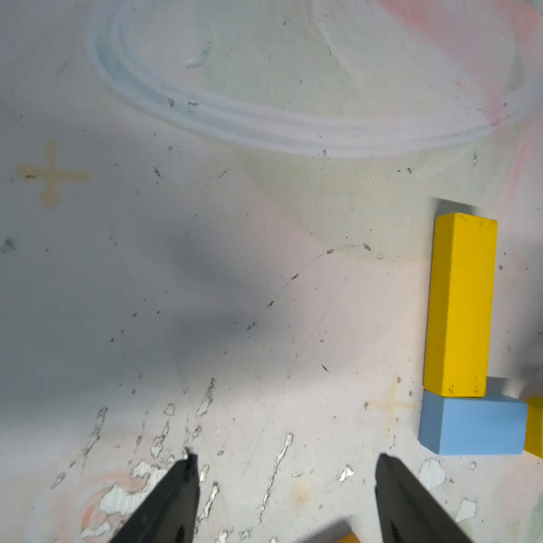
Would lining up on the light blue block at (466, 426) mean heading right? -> yes
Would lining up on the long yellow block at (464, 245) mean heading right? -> yes
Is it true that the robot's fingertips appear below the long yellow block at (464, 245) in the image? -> Yes.
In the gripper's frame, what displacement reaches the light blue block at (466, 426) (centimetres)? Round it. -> 9 cm right / 4 cm down / 5 cm forward.
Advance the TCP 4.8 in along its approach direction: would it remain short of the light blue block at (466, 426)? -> no
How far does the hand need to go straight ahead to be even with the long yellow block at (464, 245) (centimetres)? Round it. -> About 9 cm.
